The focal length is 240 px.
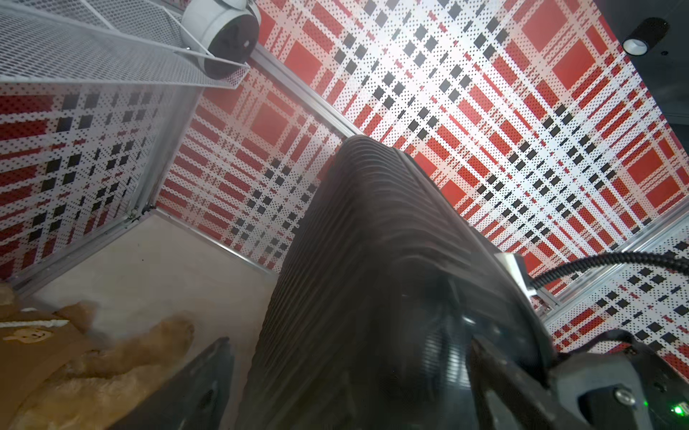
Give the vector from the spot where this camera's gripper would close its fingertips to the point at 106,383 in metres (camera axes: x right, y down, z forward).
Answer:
(-0.289, 0.142, 0.193)

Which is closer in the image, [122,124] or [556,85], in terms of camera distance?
[122,124]

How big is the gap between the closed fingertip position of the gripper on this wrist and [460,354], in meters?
0.048

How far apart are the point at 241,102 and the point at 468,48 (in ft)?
1.705

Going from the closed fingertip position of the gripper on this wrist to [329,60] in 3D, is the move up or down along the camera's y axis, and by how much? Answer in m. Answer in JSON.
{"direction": "up", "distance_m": 0.362}

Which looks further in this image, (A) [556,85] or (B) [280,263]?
(B) [280,263]

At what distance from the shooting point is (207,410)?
0.083m

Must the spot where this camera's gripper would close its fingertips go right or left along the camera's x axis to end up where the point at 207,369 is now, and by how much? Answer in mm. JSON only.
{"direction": "left", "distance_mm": 48}

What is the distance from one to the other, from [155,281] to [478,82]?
2.654 feet

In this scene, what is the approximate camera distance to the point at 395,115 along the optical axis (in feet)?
1.890

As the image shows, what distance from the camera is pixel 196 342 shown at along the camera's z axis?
1.510ft

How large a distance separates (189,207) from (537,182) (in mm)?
953

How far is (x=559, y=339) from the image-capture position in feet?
2.512

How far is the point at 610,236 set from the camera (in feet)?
2.334

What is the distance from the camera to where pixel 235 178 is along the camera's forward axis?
644 millimetres

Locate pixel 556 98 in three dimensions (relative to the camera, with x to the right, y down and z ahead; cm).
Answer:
(48.8, -24.9, 56.2)

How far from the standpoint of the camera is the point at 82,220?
48.2 cm

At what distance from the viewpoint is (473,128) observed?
0.589 meters

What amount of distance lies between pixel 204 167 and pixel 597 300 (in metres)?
1.199

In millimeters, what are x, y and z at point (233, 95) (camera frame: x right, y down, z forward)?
(-265, -255, 561)

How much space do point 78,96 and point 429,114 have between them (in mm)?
625

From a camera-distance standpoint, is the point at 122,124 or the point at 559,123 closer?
the point at 122,124

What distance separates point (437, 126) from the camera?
586mm

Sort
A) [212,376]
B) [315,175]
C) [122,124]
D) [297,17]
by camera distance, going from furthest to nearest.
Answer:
[315,175] → [297,17] → [122,124] → [212,376]

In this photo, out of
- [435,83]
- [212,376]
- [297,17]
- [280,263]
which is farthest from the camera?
[280,263]

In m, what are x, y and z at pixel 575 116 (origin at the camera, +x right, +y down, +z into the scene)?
(0.547, -0.216, 0.579)

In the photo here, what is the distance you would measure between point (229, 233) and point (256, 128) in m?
0.306
